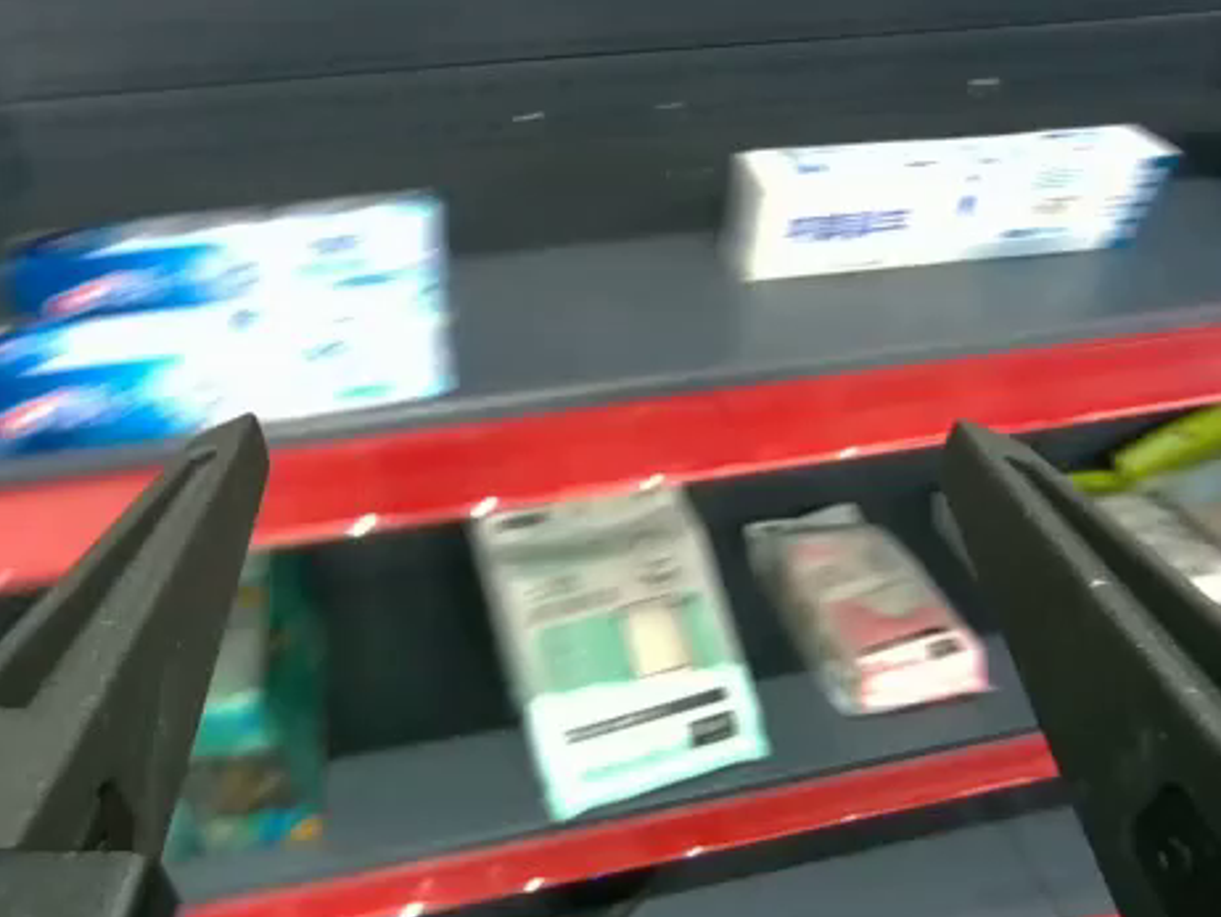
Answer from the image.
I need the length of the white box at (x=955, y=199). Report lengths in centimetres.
The longest side of the white box at (x=955, y=199) is approximately 21.7 centimetres.

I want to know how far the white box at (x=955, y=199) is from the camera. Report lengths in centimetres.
Looking through the camera, the white box at (x=955, y=199) is about 42.5 centimetres away.

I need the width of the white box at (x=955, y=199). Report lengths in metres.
The physical width of the white box at (x=955, y=199) comes out to 0.061 metres.

